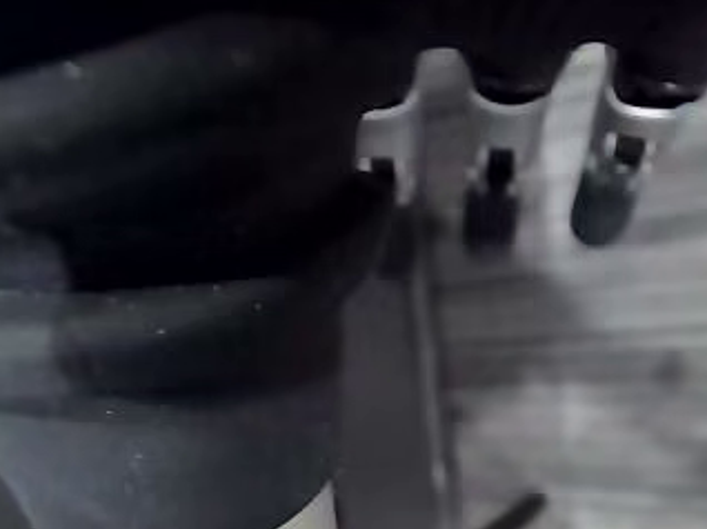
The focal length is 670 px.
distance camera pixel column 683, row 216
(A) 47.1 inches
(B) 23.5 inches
B

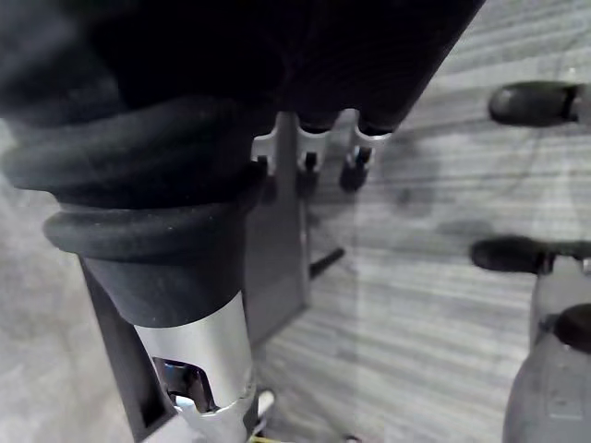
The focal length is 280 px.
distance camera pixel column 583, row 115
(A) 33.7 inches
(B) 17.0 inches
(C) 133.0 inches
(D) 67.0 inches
B

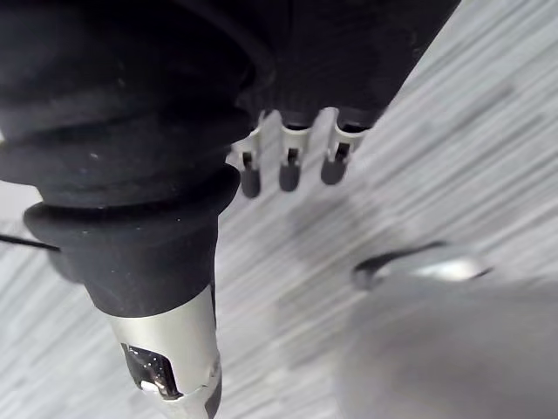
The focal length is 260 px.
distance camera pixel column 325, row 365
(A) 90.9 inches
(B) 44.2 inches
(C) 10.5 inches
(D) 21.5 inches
D

